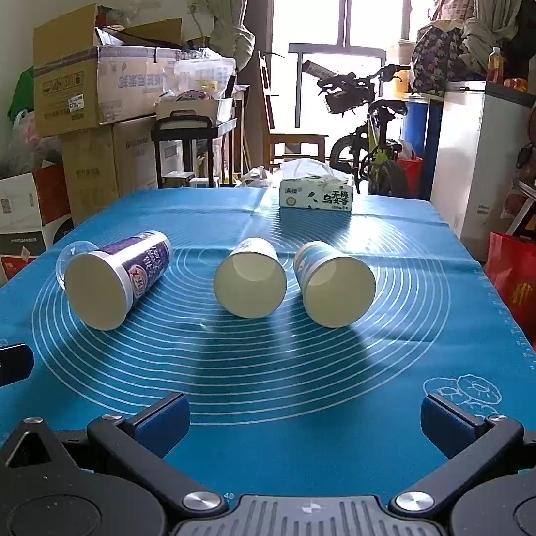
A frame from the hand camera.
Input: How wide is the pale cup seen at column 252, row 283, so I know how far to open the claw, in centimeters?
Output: About 6.8 cm.
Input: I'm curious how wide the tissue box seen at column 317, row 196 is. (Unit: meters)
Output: About 0.059 m.
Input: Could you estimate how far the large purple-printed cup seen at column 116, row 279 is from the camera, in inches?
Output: About 11.4 in.
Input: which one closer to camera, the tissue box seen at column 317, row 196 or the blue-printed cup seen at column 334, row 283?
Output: The blue-printed cup.
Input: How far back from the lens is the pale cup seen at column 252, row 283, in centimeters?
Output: About 33.4 cm.
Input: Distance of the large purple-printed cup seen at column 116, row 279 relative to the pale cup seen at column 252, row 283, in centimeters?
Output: About 12.8 cm.
